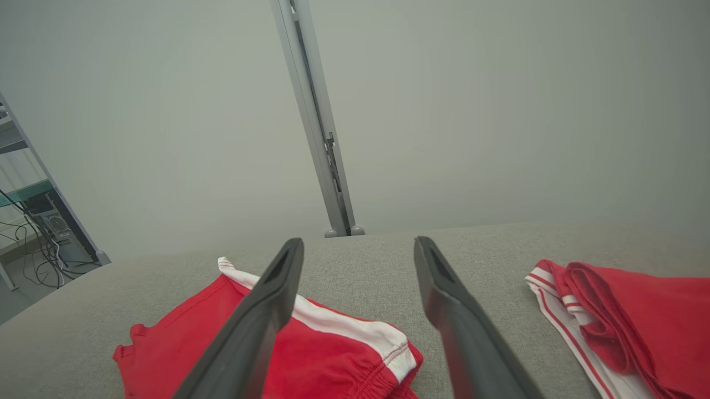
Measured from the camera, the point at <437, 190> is 67.5cm away.
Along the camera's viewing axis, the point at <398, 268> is 34.3cm out.
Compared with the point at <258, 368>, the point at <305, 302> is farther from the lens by 19.7cm.
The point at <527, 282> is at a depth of 26.1cm.
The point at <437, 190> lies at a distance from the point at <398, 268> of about 38.7cm.
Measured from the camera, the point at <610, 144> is 54.6cm away.
